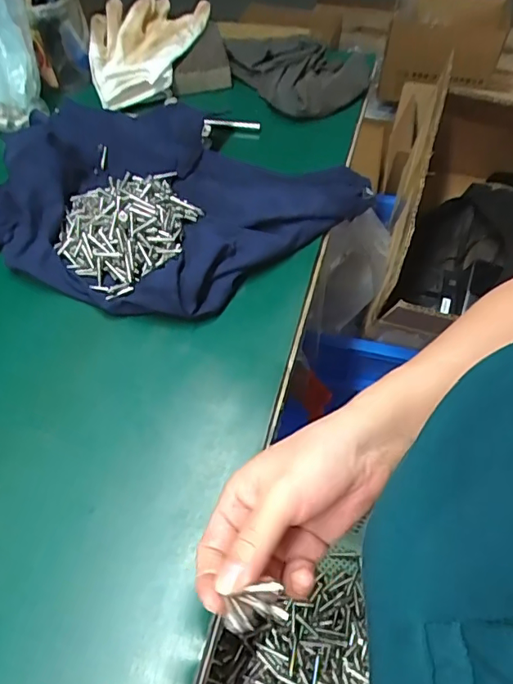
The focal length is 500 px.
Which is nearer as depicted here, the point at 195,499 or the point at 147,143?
the point at 195,499

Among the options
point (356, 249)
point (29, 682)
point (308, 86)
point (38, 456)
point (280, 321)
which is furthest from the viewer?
point (356, 249)

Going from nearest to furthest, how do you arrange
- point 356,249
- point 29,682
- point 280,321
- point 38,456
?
1. point 29,682
2. point 38,456
3. point 280,321
4. point 356,249

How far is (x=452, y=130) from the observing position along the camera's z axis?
715mm

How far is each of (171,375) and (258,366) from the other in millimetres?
67

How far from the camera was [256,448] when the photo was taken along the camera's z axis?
1.131ft

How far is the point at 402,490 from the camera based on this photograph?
0.223 meters

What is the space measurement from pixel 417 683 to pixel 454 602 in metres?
0.031

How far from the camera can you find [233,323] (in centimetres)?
40.7

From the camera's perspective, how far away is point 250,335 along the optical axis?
40.3 centimetres

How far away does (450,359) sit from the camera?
317 mm

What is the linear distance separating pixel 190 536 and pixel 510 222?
0.678 m

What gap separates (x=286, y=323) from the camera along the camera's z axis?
1.353 ft

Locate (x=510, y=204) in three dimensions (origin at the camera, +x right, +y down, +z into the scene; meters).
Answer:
(0.360, -0.194, 0.740)

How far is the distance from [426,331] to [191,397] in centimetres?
36.6

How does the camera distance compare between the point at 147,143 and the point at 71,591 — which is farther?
the point at 147,143

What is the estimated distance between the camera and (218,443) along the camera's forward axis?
35.0 centimetres

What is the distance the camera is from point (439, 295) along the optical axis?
709 mm

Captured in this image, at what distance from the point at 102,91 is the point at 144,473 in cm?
44.9

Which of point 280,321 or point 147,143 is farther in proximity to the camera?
point 147,143

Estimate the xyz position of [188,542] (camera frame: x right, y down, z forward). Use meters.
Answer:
(-0.044, 0.129, 0.313)

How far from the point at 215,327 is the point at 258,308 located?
41 mm

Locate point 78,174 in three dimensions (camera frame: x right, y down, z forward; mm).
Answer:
(-173, -161, 491)
